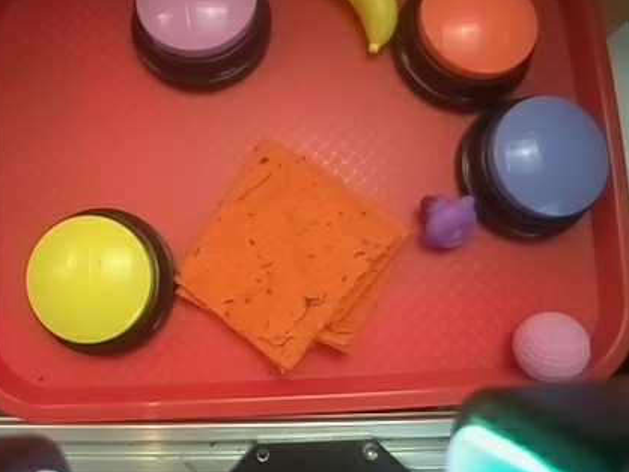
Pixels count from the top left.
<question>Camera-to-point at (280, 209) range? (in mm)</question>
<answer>The point at (280, 209) is at a depth of 291 millimetres.</answer>
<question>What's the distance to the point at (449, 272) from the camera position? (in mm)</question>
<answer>Relative to the camera, the point at (449, 272) sits at a depth of 311 millimetres.</answer>
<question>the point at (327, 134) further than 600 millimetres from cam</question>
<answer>No.</answer>
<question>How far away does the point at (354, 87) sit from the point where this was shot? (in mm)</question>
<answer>Looking through the camera, the point at (354, 87) is about 327 millimetres away.</answer>
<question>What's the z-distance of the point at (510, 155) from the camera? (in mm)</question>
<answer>The point at (510, 155) lies at roughly 291 millimetres from the camera.</answer>
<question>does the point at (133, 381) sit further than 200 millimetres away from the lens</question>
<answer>Yes.</answer>
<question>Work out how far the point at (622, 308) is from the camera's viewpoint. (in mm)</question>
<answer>From where the picture was taken, the point at (622, 308) is about 305 millimetres away.</answer>
